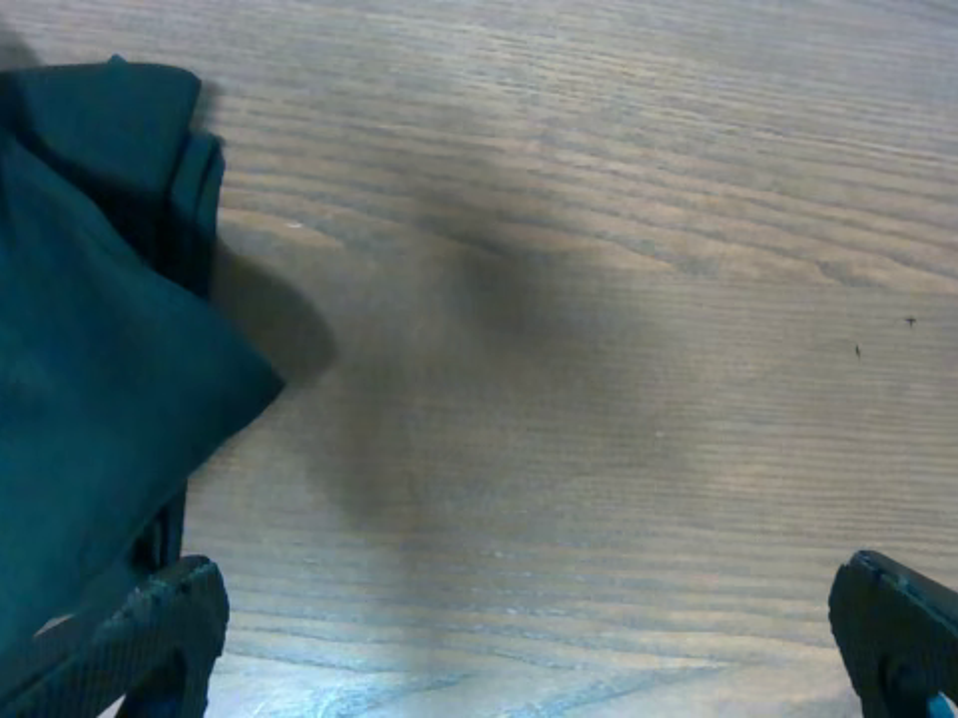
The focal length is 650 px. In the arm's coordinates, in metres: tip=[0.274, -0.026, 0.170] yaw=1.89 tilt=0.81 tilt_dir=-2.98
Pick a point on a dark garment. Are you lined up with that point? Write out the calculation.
Dark garment: pixel (76, 379)
Where the gripper would land if lowered straight down: (453, 587)
Offset right in the picture ≈ -0.116 m
Offset up in the picture ≈ 0.054 m
Picture right, in the arm's axes = (cos(yaw), sin(yaw)) = (cos(1.89), sin(1.89)) = (-0.314, 0.949)
Picture up, in the arm's axes = (-sin(yaw), cos(yaw)) = (-0.949, -0.314)
Move = offset right * picture right + offset up * picture up = -0.116 * (-0.314, 0.949) + 0.054 * (-0.949, -0.314) = (-0.015, -0.127) m
Target = tip + move = (0.274, -0.026) + (-0.015, -0.127) = (0.259, -0.153) m
Distance to move = sqrt((-0.015)^2 + (-0.127)^2) = 0.128 m
Lined up (within 0.02 m)? 0.128 >= 0.02, so no
